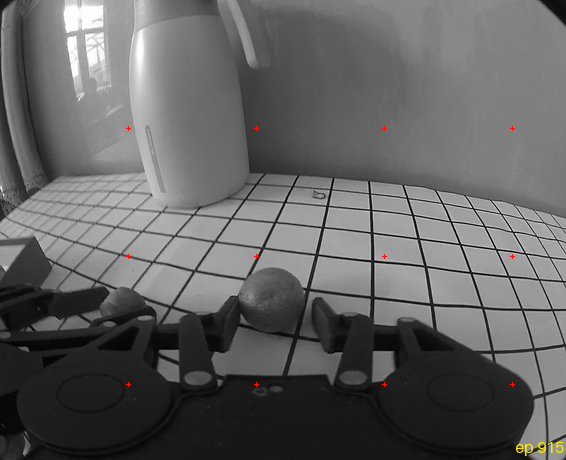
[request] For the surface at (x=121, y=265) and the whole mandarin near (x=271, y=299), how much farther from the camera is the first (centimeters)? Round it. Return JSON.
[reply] {"estimate_cm": 8}
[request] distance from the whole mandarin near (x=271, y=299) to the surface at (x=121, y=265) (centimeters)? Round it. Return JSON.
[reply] {"estimate_cm": 17}
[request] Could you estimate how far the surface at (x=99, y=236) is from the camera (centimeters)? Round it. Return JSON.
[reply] {"estimate_cm": 27}
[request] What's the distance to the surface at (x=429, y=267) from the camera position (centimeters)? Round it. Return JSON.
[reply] {"estimate_cm": 19}
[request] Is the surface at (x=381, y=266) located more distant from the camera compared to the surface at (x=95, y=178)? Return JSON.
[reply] {"estimate": false}
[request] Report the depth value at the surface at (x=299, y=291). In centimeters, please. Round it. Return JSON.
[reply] {"estimate_cm": 15}
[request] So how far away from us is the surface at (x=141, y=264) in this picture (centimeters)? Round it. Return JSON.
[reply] {"estimate_cm": 22}
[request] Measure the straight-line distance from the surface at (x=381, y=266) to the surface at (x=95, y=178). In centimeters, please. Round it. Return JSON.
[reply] {"estimate_cm": 53}
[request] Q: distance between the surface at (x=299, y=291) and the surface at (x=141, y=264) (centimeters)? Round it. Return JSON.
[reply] {"estimate_cm": 16}
